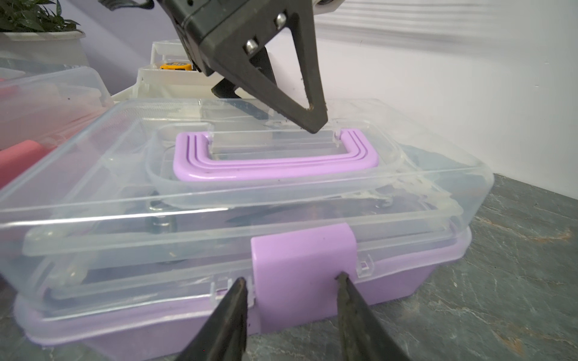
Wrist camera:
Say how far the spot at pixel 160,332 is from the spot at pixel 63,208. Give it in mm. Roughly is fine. Estimated: 71 millimeters.
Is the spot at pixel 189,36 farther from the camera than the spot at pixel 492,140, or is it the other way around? The spot at pixel 492,140 is the farther one.
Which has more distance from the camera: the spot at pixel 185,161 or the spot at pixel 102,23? I think the spot at pixel 102,23.
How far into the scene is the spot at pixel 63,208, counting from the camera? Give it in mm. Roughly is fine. The depth is 90 millimeters.
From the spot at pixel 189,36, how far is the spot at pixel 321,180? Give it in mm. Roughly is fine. I'd say 99 millimeters.
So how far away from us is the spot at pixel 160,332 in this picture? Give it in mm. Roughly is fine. It's 101 millimeters away.
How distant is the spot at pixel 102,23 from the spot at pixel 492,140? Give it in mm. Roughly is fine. Just about 881 millimeters.
